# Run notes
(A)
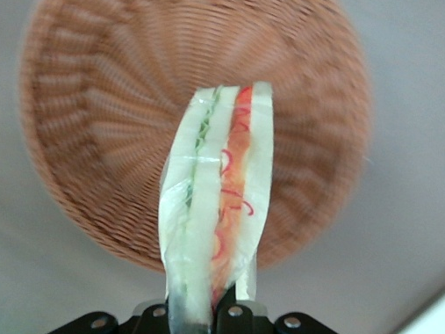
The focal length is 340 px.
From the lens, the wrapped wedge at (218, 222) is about 13.3 cm away.
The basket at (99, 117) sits 33.7 cm from the camera.
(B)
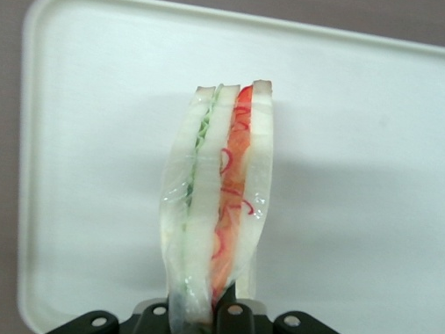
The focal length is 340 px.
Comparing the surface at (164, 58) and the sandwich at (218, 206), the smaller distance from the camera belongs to the sandwich at (218, 206).
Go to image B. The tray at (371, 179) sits 26.2 cm from the camera.
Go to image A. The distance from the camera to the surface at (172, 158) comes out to 14.9 cm.
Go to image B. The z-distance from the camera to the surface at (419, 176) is 26.1 cm.
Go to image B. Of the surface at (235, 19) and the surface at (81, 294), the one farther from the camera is the surface at (81, 294).
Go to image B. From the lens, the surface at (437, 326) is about 28.4 cm away.
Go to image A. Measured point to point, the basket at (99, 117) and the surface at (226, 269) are 25.7 cm apart.
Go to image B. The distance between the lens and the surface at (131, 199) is 26.4 cm.
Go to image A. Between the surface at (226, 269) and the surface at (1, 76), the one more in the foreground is the surface at (226, 269).
